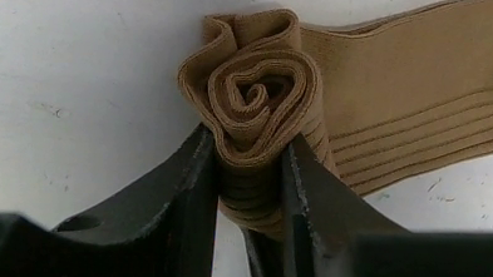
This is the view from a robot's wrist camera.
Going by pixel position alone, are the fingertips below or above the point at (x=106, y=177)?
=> above
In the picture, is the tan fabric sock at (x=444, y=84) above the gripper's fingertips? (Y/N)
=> Y
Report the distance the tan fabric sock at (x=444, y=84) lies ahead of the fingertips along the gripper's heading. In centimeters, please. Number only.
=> 4.2
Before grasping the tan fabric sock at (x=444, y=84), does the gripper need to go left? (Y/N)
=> N
